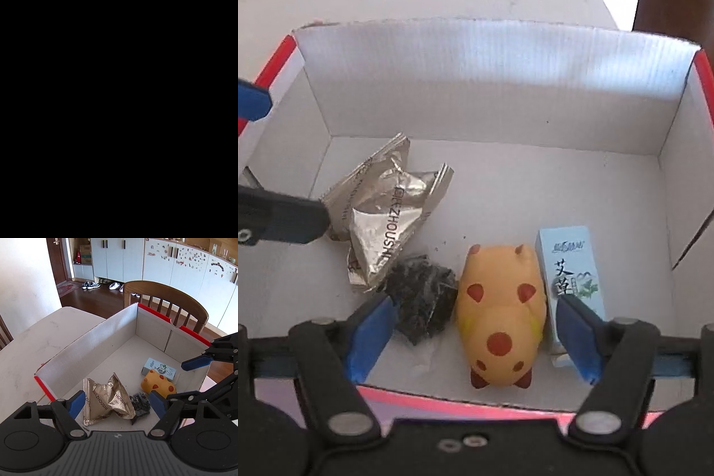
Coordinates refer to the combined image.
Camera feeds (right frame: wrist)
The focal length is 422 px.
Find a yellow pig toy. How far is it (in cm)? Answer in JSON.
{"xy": [499, 310], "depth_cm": 20.4}
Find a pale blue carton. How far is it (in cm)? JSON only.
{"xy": [567, 266], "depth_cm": 23.3}
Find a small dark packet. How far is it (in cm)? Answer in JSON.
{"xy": [424, 299], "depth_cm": 23.3}
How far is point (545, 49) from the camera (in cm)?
25.3
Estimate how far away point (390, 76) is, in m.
0.288
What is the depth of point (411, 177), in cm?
26.0
